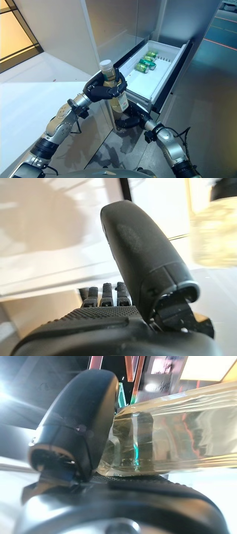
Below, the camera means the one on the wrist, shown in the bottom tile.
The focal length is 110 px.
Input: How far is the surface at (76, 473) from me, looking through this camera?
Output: 2 inches
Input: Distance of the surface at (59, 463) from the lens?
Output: 2 inches
